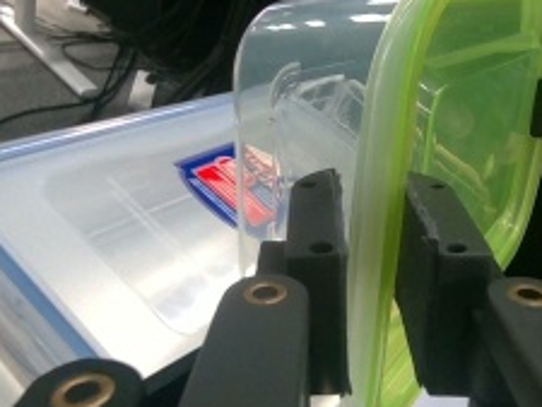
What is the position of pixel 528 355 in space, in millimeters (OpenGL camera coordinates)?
(32, -19, -60)

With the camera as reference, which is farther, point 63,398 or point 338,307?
point 338,307

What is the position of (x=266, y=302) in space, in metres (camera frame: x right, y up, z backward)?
(0.000, -0.014, -0.075)

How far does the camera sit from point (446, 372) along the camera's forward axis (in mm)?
84

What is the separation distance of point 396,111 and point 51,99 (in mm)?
2014

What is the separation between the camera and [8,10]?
2.23m

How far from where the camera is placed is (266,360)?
0.206 feet

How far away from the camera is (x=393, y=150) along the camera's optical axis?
99 mm

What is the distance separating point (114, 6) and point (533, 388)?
2.17 m

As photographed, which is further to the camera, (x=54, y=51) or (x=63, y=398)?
(x=54, y=51)

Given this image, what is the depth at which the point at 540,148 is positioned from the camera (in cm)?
21.9

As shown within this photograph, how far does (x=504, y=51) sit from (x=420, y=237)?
0.13 metres

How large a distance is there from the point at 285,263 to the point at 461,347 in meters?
0.03

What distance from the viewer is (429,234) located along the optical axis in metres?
0.09

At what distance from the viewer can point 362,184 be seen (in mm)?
102

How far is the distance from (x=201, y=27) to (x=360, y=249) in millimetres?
1815

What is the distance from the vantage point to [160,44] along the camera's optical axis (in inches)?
75.87

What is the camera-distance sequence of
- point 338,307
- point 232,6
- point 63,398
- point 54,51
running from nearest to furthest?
1. point 63,398
2. point 338,307
3. point 232,6
4. point 54,51

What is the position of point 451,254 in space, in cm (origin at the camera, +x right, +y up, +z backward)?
(2.8, -0.8, -7.9)

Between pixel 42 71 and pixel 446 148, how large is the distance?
82.29 inches

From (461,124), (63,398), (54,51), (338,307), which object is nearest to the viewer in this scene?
(63,398)

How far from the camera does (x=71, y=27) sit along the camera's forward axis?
89.22 inches
